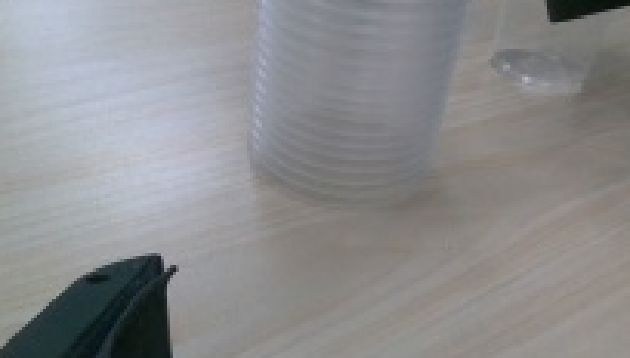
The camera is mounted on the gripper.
Measured from the camera, the point at (78, 47) is 31cm away.
The point at (78, 47) and the point at (106, 143) are 8cm apart.
In the comparison between the point at (112, 328) and the point at (335, 223), the closer to the camera is the point at (112, 328).
Looking at the point at (199, 50) and the point at (106, 143), the camera sits closer to the point at (106, 143).
From where the picture was taken, the point at (168, 10) is about 36cm away.
From the viewpoint of this photo, the point at (575, 189) is 26cm away.
